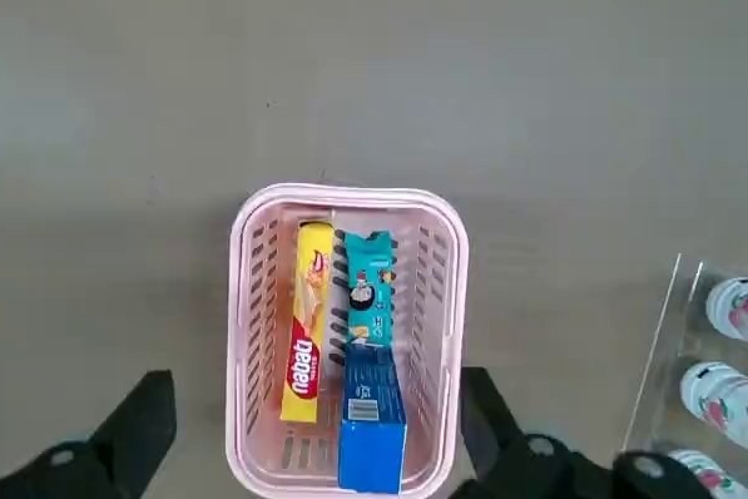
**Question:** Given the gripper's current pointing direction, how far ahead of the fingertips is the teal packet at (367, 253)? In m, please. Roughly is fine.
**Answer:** 0.37m

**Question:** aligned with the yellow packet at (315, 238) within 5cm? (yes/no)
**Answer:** yes

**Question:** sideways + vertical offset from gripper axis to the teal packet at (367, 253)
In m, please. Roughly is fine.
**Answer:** 0.03m to the right and 0.05m down

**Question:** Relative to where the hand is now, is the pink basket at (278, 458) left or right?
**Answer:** left

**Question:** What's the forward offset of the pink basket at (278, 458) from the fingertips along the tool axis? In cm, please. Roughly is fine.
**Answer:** 28cm

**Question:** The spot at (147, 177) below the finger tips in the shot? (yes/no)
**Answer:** no

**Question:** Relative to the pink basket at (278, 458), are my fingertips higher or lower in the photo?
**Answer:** higher

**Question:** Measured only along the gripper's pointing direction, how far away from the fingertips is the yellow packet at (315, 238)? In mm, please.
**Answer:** 304mm

